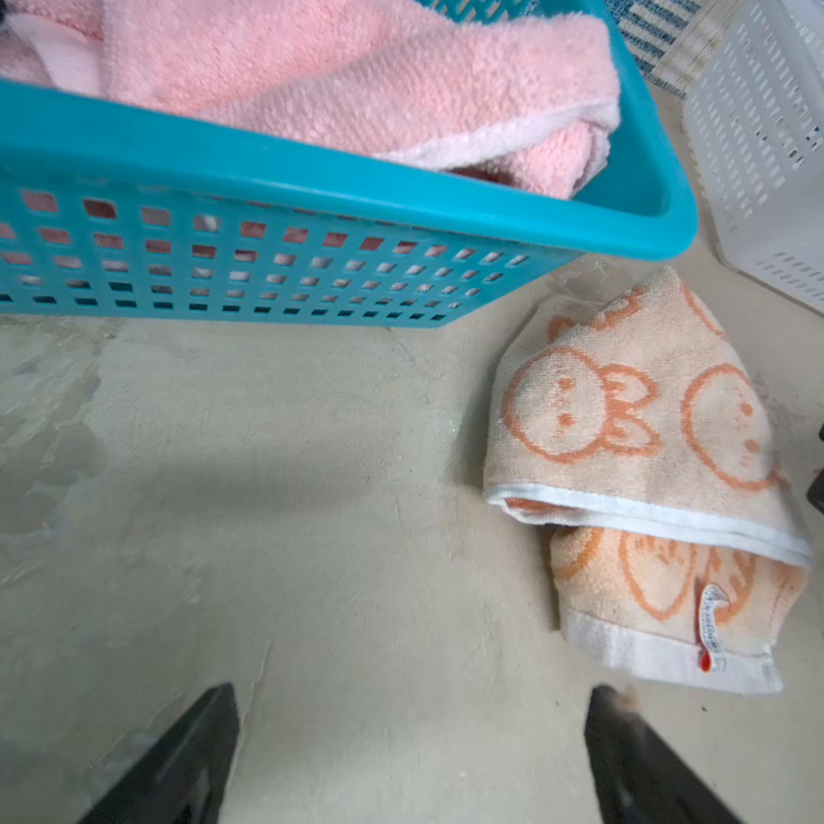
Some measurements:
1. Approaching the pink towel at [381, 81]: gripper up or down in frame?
Up.
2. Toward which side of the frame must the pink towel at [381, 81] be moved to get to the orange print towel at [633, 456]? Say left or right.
Right.
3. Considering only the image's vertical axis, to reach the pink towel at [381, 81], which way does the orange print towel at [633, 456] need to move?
Up.
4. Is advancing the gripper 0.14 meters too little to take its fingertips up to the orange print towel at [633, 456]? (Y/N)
N.
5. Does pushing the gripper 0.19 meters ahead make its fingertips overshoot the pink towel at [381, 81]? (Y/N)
Y.
